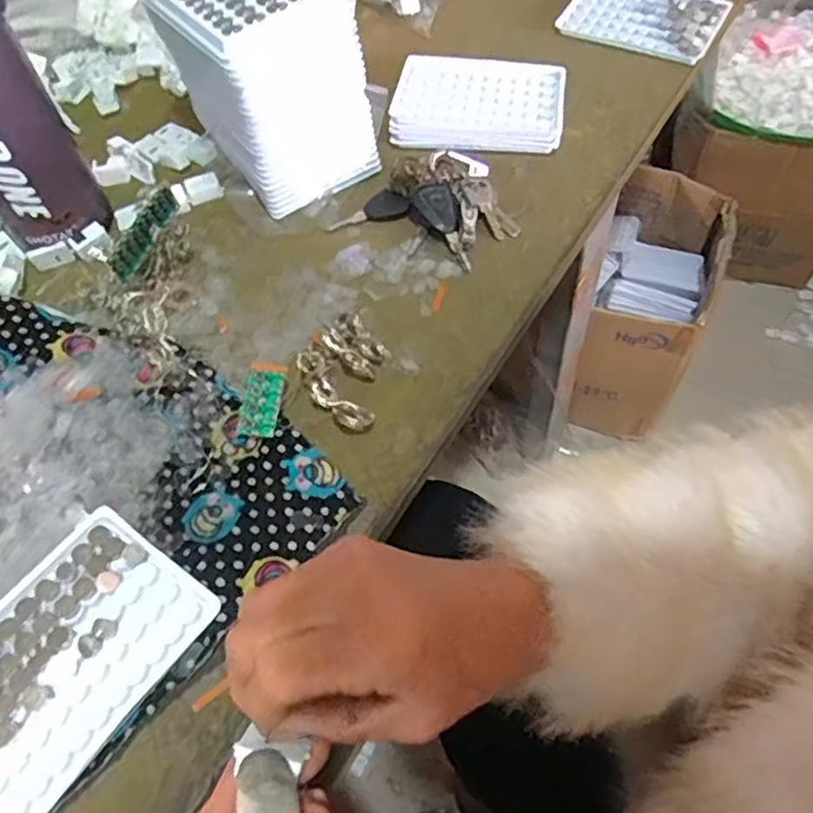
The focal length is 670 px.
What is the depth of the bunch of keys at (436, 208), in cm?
47.2
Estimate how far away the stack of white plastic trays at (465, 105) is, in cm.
53.3
